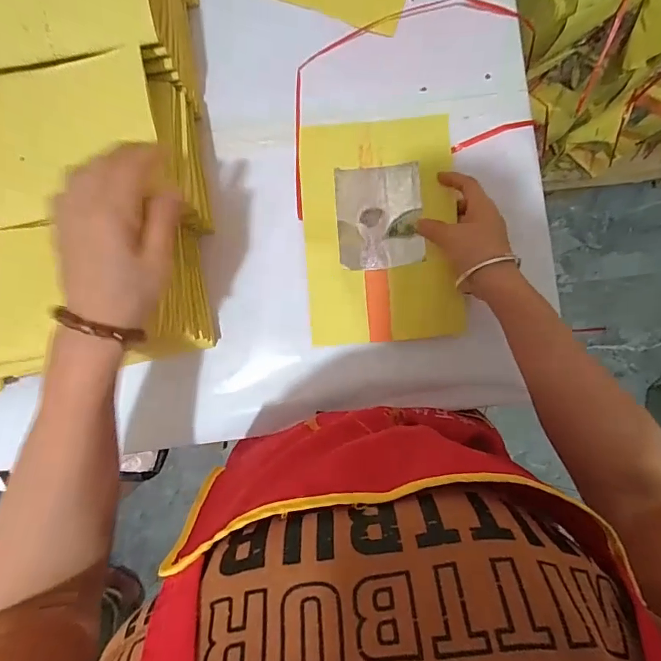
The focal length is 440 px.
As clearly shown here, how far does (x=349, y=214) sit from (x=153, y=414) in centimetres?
29.6

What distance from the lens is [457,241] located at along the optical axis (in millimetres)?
399

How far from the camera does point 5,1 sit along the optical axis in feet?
1.307

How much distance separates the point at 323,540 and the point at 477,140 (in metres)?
0.427

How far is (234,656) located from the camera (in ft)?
0.522

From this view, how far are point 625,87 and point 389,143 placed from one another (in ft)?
2.255

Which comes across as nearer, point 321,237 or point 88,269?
point 88,269

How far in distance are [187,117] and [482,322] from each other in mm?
358

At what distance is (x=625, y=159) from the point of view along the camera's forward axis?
1212 mm

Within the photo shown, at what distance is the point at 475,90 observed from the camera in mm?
463

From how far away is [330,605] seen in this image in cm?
16.9

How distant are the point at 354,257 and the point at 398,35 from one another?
24.2 cm

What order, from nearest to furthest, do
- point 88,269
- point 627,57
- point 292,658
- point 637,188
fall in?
point 292,658
point 88,269
point 627,57
point 637,188

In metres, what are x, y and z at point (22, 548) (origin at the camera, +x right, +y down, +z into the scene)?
(-0.189, 0.134, 0.282)

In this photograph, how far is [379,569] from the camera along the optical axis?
0.176 metres

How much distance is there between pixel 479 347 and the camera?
0.465m

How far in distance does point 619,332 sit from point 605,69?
83.9 centimetres

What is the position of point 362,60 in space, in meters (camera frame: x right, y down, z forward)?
(0.034, -0.289, 0.472)

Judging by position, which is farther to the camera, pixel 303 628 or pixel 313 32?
pixel 313 32

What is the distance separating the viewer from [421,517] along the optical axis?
19.1 cm

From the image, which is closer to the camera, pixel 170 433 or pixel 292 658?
pixel 292 658

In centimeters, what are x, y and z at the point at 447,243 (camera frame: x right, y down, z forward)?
(10.9, -8.1, 40.6)

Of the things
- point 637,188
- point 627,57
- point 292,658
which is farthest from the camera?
point 637,188
